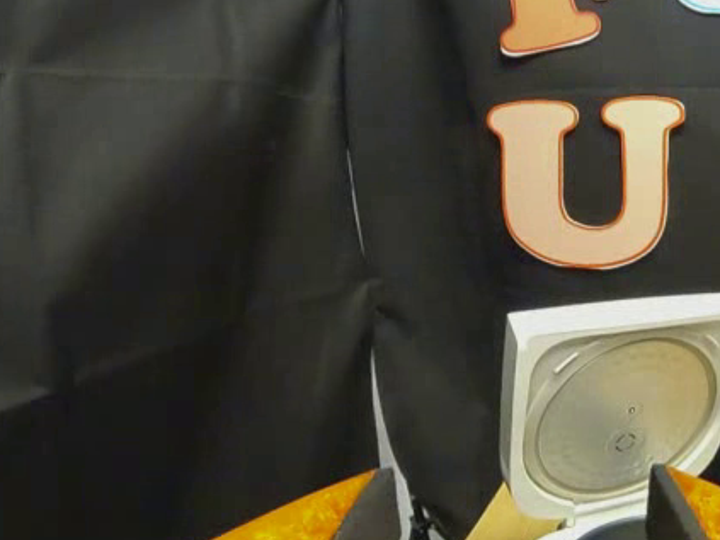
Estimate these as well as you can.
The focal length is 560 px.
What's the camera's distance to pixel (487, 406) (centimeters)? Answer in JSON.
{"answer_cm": 100.7}
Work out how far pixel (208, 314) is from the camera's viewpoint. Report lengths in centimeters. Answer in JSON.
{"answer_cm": 76.7}
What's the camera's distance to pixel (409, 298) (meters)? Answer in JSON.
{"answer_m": 1.017}
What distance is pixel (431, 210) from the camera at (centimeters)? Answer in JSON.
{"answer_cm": 97.7}
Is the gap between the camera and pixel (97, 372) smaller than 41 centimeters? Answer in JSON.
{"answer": false}
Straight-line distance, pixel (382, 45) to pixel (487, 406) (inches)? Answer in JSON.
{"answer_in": 32.2}
